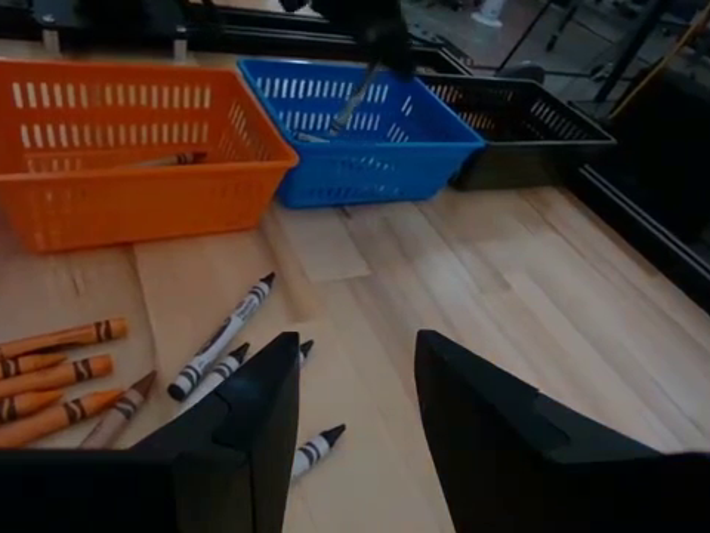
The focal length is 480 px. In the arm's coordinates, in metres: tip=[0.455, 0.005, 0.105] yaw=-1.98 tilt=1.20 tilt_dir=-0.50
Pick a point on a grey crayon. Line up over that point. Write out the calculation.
Grey crayon: at (314, 450)
Going straight down, the gripper lands at: (274, 530)
Gap right in the image ~ 0.015 m
Gap up in the image ~ 0.031 m
Image right, in the arm's axes = (cos(yaw), sin(yaw)) = (cos(-1.98), sin(-1.98)) = (-0.398, -0.917)
Image up, in the arm's axes = (-sin(yaw), cos(yaw)) = (0.917, -0.398)
Move = gap right * image right + gap up * image up = 0.015 * (-0.398, -0.917) + 0.031 * (0.917, -0.398) = (0.022, -0.026) m
Goal = tip + move = (0.455, 0.005) + (0.022, -0.026) = (0.477, -0.021) m
Length of the move = sqrt(0.022**2 + (-0.026)**2) = 0.034 m
Lined up before the move (within 0.02 m)? 0.034 >= 0.02, so no
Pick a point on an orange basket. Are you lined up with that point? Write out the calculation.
Orange basket: at (77, 120)
Going straight down, the gripper lands at: (274, 530)
Gap right in the image ~ -0.143 m
Gap up in the image ~ 0.214 m
Image right, in the arm's axes = (cos(yaw), sin(yaw)) = (cos(-1.98), sin(-1.98)) = (-0.398, -0.917)
Image up, in the arm's axes = (-sin(yaw), cos(yaw)) = (0.917, -0.398)
Move = gap right * image right + gap up * image up = -0.143 * (-0.398, -0.917) + 0.214 * (0.917, -0.398) = (0.253, 0.046) m
Goal = tip + move = (0.455, 0.005) + (0.253, 0.046) = (0.708, 0.051) m
Length of the move = sqrt(0.253**2 + 0.046**2) = 0.257 m
Lined up (within 0.02 m)? 0.257 >= 0.02, so no
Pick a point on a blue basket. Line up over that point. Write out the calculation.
Blue basket: at (403, 147)
Going straight down, the gripper lands at: (274, 530)
Gap right in the image ~ 0.060 m
Gap up in the image ~ 0.210 m
Image right, in the arm's axes = (cos(yaw), sin(yaw)) = (cos(-1.98), sin(-1.98)) = (-0.398, -0.917)
Image up, in the arm's axes = (-sin(yaw), cos(yaw)) = (0.917, -0.398)
Move = gap right * image right + gap up * image up = 0.060 * (-0.398, -0.917) + 0.210 * (0.917, -0.398) = (0.169, -0.139) m
Goal = tip + move = (0.455, 0.005) + (0.169, -0.139) = (0.624, -0.134) m
Length of the move = sqrt(0.169**2 + (-0.139)**2) = 0.219 m
Lined up before the move (within 0.02 m)? 0.219 >= 0.02, so no
